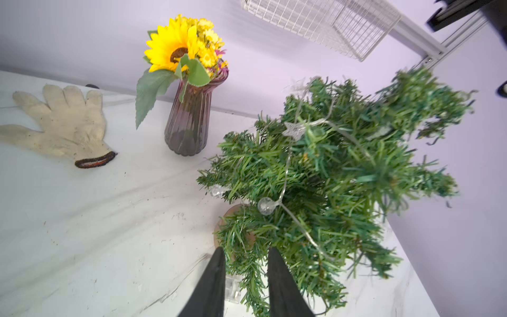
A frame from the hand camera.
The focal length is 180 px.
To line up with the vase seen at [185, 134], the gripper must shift left.
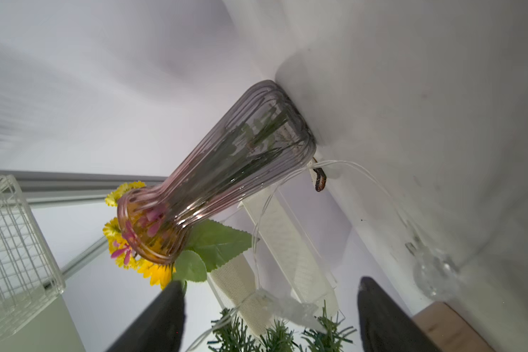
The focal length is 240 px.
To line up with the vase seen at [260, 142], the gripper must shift left.
